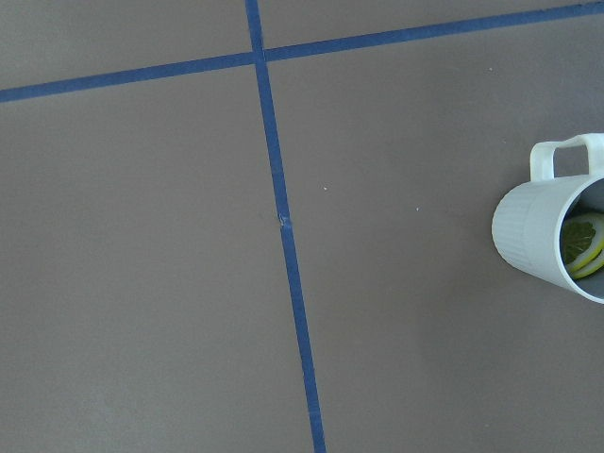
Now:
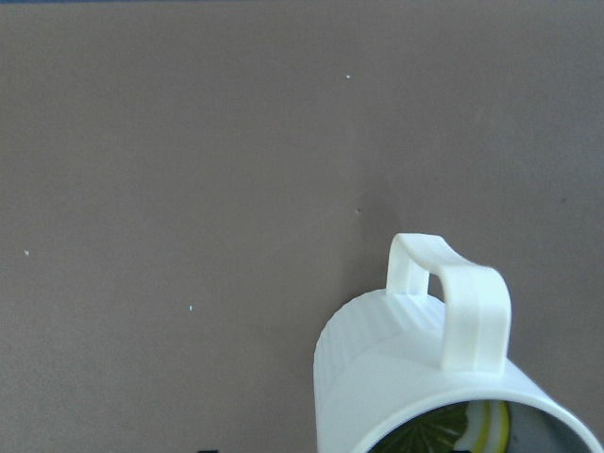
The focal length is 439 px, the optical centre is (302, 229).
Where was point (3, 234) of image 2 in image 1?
[311, 179]
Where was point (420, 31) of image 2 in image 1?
[525, 41]
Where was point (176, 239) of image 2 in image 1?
[406, 170]
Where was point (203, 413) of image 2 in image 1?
[429, 273]
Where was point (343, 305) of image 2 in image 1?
[505, 194]
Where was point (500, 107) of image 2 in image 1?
[574, 74]
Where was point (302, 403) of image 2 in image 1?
[486, 260]
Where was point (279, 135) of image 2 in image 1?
[457, 105]
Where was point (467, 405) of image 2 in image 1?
[594, 223]
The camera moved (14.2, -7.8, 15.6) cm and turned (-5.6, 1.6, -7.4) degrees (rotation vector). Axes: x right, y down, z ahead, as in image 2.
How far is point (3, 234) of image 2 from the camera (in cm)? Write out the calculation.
In image 1: (311, 179)
Lens distortion: small
With the camera's turn undone = (311, 179) rotated by (5.6, -1.6, 7.4) degrees = (308, 136)
Disparity in x = 308 - 3 = 305 px
Pixels from centre = 308 - 302 = 6 px
Depth = (focal length × move right - pixels from centre × move ahead) / disparity = (439 × 14.2 - 6 × 15.6) / 305 = (6233.8 - 93.6) / 305 = 6140.2 / 305 = 20.1 cm
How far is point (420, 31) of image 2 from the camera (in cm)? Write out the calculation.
In image 1: (525, 41)
Lens distortion: small
With the camera's turn undone = (525, 41) rotated by (5.6, -1.6, 7.4) degrees = (545, 22)
Disparity in x = 545 - 420 = 125 px
Pixels from centre = 545 - 302 = 243 px
Depth = (focal length × move right - pixels from centre × move ahead) / disparity = (439 × 14.2 - 243 × 15.6) / 125 = (6233.8 - 3790.8) / 125 = 2443 / 125 = 19.5 cm
